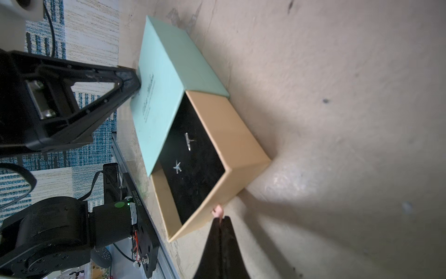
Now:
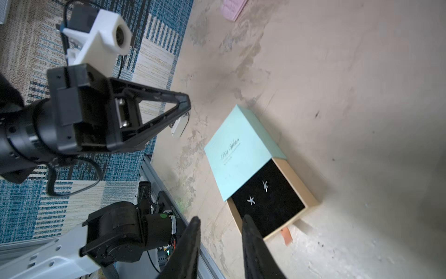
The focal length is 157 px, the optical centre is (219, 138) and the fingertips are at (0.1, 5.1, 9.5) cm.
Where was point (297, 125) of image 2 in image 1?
[256, 42]
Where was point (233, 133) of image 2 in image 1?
[149, 69]
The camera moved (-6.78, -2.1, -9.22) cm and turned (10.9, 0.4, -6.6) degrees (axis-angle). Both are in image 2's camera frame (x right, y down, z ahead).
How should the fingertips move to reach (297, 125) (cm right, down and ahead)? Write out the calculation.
Match in image 1: (256, 42)
Lens distortion: small
With the camera's turn undone = (256, 42) rotated by (-10.9, -0.4, 6.6) degrees = (260, 83)
Disparity in y = 83 - 125 = -42 px
Pixels from centre = 83 - 138 = -55 px
Depth = (focal length · move down - pixels from centre · move ahead) / disparity = (157 · (-2.1) - (-55) · (-9.22)) / (-42) = (-329.7 - 507.1) / (-42) = -836.8 / (-42) = 19.9 cm
Right of the camera = (x - centre x) · depth / focal length = (297 - 219) · 19.9 / 157 = 9.9 cm
Down from the camera = (y - centre y) · depth / focal length = (125 - 138) · 19.9 / 157 = -1.6 cm
From the fingertips = (right, down, depth) - fingertips = (9.9, -1.6, 19.9) - (0.1, 5.1, 9.5) = (9.8, -6.7, 10.4) cm
Between the fingers? no
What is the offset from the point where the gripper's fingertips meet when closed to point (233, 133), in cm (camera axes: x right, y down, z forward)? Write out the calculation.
Match in image 1: (149, 69)
Lens distortion: small
With the camera's turn undone = (149, 69) rotated by (-10.9, -0.4, 6.6) degrees = (159, 95)
Disparity in x = 159 - 233 = -74 px
Pixels from centre = 159 - 219 = -60 px
Depth = (focal length · move right - pixels from centre · move ahead) / disparity = (157 · (-6.78) - (-60) · (-9.22)) / (-74) = (-1064.46 - 553.2) / (-74) = -1617.66 / (-74) = 21.9 cm
Right of the camera = (x - centre x) · depth / focal length = (233 - 219) · 21.9 / 157 = 2.0 cm
Down from the camera = (y - centre y) · depth / focal length = (133 - 138) · 21.9 / 157 = -0.7 cm
From the fingertips = (right, down, depth) - fingertips = (2.0, -0.7, 21.9) - (0.1, 5.1, 9.5) = (1.9, -5.8, 12.4) cm
Between the fingers? no
